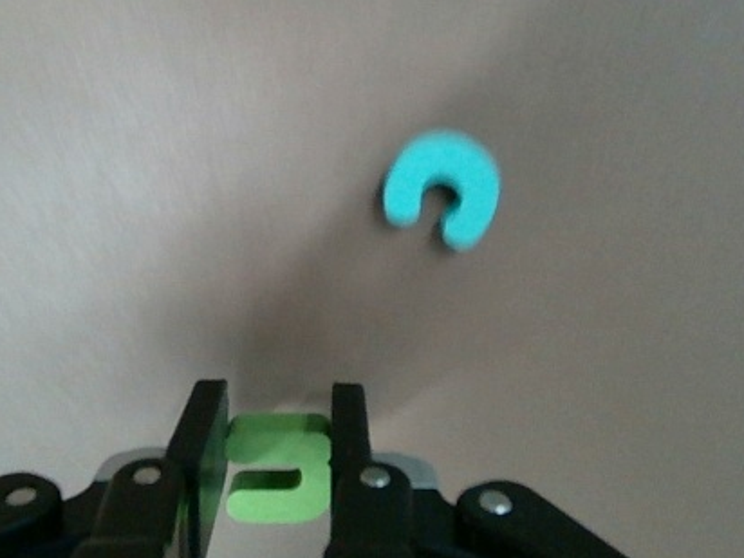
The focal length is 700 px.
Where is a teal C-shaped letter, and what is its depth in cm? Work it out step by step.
Position in the image: (441, 188)
Edge pixels: (390, 164), (496, 208)
Apparent span = √((496 - 390)² + (208 - 164)²) = 115 px
Physical span ≈ 2.5 cm
Distance = focal length × physical span / apparent span = 700 × 2.5 / 115 = 15.2 cm
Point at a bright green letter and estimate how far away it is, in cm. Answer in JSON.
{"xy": [277, 470], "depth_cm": 15.4}
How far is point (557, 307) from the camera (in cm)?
16.5
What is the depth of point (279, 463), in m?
0.147
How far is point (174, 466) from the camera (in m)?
0.121
